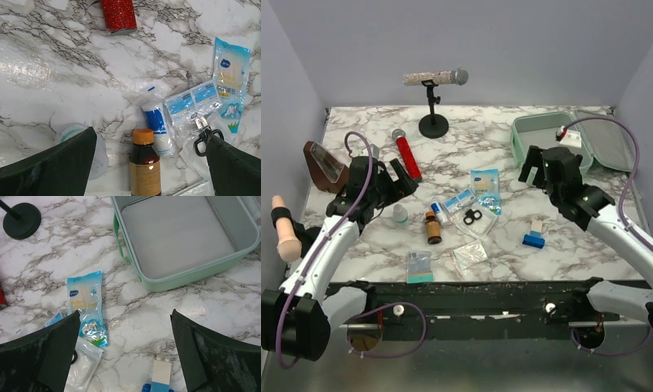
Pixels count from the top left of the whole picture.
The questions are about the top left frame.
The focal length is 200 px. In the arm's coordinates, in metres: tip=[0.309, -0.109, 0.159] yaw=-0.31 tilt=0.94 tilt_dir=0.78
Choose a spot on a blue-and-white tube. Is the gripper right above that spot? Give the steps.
Blue-and-white tube: pixel (159, 121)
Spot straight below the gripper: (94, 120)
Offset right in the image ≈ 0.083 m
Offset up in the image ≈ -0.005 m
Image right, in the arm's axes = (cos(yaw), sin(yaw)) = (cos(-0.31), sin(-0.31)) = (0.952, -0.305)
Image up, in the arm's axes = (-sin(yaw), cos(yaw)) = (0.305, 0.952)
Move = offset right · image right + offset up · image up = 0.083 · (0.952, -0.305) + (-0.005) · (0.305, 0.952) = (0.077, -0.030) m
Goal = tip + move = (0.309, -0.109) + (0.077, -0.030) = (0.386, -0.139) m
Distance to move = √(0.077² + (-0.030)²) = 0.083 m
Lined up (within 0.02 m)? 0.083 ≥ 0.02, so no
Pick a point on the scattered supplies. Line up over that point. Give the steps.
Scattered supplies: pixel (151, 141)
Spot straight below the gripper: (94, 120)
Offset right in the image ≈ 0.066 m
Offset up in the image ≈ -0.031 m
Image right, in the arm's axes = (cos(yaw), sin(yaw)) = (cos(-0.31), sin(-0.31)) = (0.952, -0.305)
Image up, in the arm's axes = (-sin(yaw), cos(yaw)) = (0.305, 0.952)
Move = offset right · image right + offset up · image up = 0.066 · (0.952, -0.305) + (-0.031) · (0.305, 0.952) = (0.053, -0.050) m
Goal = tip + move = (0.309, -0.109) + (0.053, -0.050) = (0.362, -0.159) m
Distance to move = √(0.053² + (-0.050)²) = 0.073 m
Already lined up (within 0.02 m)? 0.073 ≥ 0.02, so no
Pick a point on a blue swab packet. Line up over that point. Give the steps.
Blue swab packet: pixel (230, 81)
Spot straight below the gripper: (94, 120)
Offset right in the image ≈ 0.248 m
Offset up in the image ≈ 0.058 m
Image right, in the arm's axes = (cos(yaw), sin(yaw)) = (cos(-0.31), sin(-0.31)) = (0.952, -0.305)
Image up, in the arm's axes = (-sin(yaw), cos(yaw)) = (0.305, 0.952)
Move = offset right · image right + offset up · image up = 0.248 · (0.952, -0.305) + 0.058 · (0.305, 0.952) = (0.254, -0.020) m
Goal = tip + move = (0.309, -0.109) + (0.254, -0.020) = (0.563, -0.129) m
Distance to move = √(0.254² + (-0.020)²) = 0.255 m
Already lined up (within 0.02 m)? 0.255 ≥ 0.02, so no
